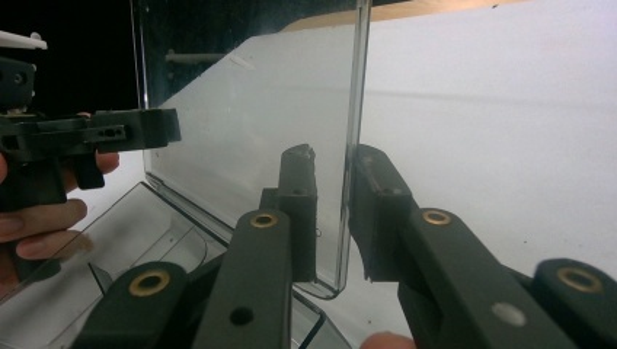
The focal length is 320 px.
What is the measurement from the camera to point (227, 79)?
14.4 centimetres

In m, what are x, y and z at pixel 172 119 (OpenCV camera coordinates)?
(-0.081, -0.033, 0.190)

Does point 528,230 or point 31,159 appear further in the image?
point 31,159

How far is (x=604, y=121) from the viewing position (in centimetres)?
16.2

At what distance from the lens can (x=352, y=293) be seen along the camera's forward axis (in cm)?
14.9

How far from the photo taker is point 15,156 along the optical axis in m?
0.17

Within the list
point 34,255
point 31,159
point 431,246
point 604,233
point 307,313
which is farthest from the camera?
point 34,255

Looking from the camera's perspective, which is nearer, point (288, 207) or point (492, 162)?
point (288, 207)

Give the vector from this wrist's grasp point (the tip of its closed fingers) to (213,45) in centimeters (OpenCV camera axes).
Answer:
(-5.4, -6.8, 3.8)

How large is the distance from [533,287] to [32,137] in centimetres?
21.7

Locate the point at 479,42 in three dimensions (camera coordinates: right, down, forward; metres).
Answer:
(0.142, -0.109, 0.261)

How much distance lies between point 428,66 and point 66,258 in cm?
30.8

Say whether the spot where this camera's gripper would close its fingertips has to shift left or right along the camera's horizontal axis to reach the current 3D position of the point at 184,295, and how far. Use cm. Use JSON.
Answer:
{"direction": "left", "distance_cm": 3.1}

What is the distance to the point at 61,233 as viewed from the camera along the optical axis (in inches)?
8.52

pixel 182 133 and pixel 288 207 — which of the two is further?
pixel 182 133

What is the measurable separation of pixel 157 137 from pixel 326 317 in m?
0.15

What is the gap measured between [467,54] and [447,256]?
0.25 meters

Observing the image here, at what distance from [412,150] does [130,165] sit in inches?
12.50

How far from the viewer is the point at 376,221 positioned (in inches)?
3.12

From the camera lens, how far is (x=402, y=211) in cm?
7.7

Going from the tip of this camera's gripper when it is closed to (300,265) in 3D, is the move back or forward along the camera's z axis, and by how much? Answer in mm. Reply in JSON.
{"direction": "back", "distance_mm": 34}

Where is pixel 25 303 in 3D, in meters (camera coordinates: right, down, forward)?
(-0.171, 0.078, 0.190)

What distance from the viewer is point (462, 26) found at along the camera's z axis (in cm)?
29.2

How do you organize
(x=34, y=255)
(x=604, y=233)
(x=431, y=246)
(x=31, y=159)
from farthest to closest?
(x=34, y=255) > (x=31, y=159) > (x=604, y=233) > (x=431, y=246)

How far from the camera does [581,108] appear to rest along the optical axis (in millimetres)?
174

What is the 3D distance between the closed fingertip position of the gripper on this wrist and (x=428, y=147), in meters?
0.11

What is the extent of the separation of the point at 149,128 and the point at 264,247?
0.492 feet
